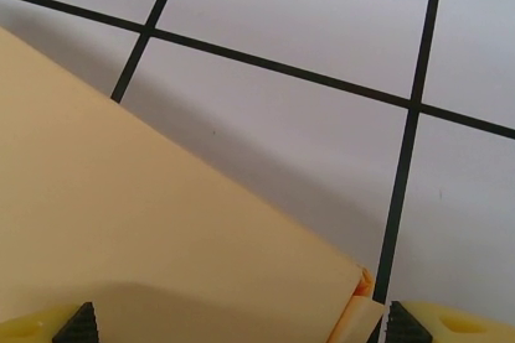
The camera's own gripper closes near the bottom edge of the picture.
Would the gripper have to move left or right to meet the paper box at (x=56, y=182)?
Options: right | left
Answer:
left
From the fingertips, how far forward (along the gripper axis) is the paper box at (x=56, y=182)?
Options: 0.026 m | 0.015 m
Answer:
0.026 m
